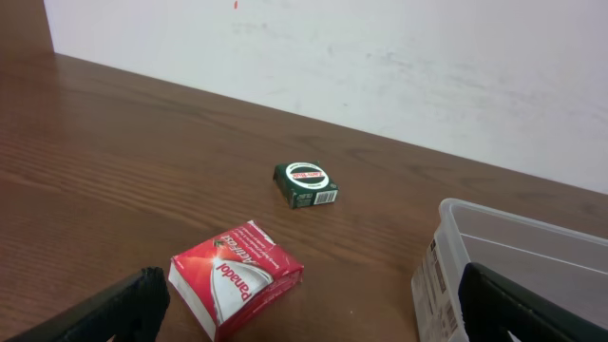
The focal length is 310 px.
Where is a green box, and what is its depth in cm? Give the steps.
Pixel: (307, 185)
Endpoints: (278, 187), (331, 179)
Apparent size = √((331 - 278)² + (187 - 179)²) = 54 px
True size ≈ 6.9 cm
Depth = focal length · true size / apparent size = 310 · 6.9 / 54 = 39.6 cm
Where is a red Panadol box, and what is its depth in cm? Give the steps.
Pixel: (233, 274)
Endpoints: (188, 305), (274, 243)
Apparent size = √((274 - 188)² + (305 - 243)²) = 106 px
True size ≈ 8.3 cm
Depth = focal length · true size / apparent size = 310 · 8.3 / 106 = 24.3 cm
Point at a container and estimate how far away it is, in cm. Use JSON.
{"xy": [552, 257], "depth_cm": 28.9}
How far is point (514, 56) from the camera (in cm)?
51.5
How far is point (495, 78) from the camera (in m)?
0.537
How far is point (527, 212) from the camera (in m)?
0.498
